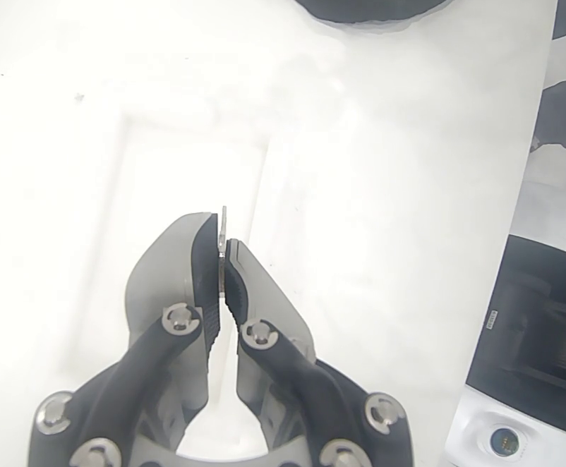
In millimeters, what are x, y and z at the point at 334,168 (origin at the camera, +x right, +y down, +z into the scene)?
(46, -59, 320)

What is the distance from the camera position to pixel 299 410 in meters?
0.074

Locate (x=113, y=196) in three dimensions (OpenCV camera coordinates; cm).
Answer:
(-14.9, -3.3, 28.0)

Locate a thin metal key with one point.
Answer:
(223, 223)

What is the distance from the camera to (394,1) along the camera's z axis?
33.2cm

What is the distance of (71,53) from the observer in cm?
29.0

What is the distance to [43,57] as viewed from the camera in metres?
0.284

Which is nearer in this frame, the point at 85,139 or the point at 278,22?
the point at 85,139

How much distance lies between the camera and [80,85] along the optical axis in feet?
0.944

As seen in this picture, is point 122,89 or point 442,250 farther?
point 442,250

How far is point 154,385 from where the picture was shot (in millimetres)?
72

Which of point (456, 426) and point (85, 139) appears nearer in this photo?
point (85, 139)

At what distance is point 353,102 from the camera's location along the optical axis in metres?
0.331

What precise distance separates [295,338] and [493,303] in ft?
2.616

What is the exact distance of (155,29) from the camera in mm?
307

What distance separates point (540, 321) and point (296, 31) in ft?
2.400

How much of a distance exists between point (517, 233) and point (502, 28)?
44.7cm

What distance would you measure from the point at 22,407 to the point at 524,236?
0.822 metres
